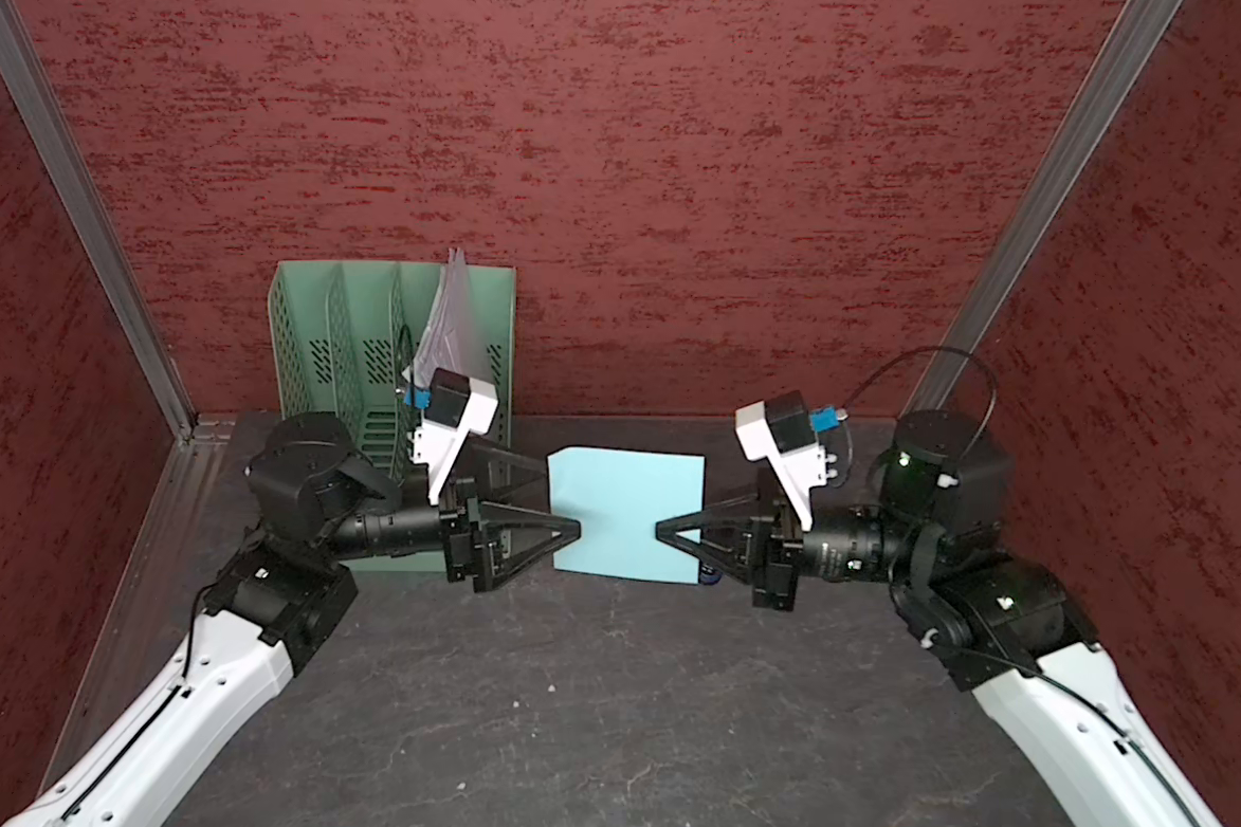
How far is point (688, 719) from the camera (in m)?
0.923
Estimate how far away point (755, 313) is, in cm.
111.2
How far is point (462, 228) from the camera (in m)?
1.007
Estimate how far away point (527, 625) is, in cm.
99.9
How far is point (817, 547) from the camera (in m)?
0.542
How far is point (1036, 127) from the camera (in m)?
0.907
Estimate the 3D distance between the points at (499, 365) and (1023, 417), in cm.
71.9
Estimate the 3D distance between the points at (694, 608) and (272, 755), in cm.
55.8
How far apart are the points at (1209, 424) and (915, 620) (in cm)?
50.1
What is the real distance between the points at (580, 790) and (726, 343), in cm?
67.8
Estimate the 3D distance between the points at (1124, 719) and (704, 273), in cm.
76.5
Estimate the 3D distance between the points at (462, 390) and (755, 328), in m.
0.742
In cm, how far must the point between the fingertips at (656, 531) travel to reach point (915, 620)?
18.6
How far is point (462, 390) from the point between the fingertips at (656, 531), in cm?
18.9
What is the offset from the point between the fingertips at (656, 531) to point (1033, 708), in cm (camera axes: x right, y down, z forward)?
19.3, 9.5, -14.7
